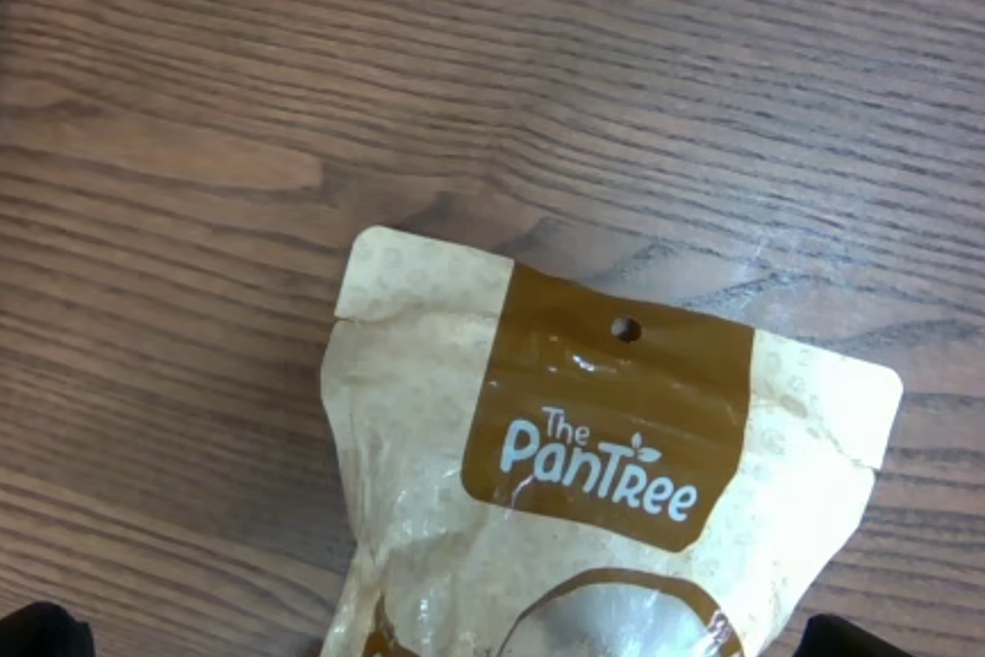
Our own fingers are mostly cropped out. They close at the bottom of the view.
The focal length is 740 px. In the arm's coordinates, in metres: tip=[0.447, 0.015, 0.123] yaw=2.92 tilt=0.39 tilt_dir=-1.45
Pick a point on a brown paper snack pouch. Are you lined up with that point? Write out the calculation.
Brown paper snack pouch: at (608, 451)
Spot straight below the gripper: (477, 493)
Gap right in the picture ≈ 0.033 m
Gap up in the picture ≈ 0.010 m
Picture right, in the arm's axes = (cos(yaw), sin(yaw)) = (cos(2.92), sin(2.92)) = (-0.976, 0.220)
Picture up, in the arm's axes = (-sin(yaw), cos(yaw)) = (-0.220, -0.976)
Move = gap right × picture right + gap up × picture up = 0.033 × (-0.976, 0.220) + 0.010 × (-0.220, -0.976) = (-0.034, -0.002) m
New position = tip + move = (0.447, 0.015) + (-0.034, -0.002) = (0.413, 0.013) m
Distance to move = √((-0.034)² + (-0.002)²) = 0.034 m
Lined up (within 0.02 m)? 0.034 ≥ 0.02, so no
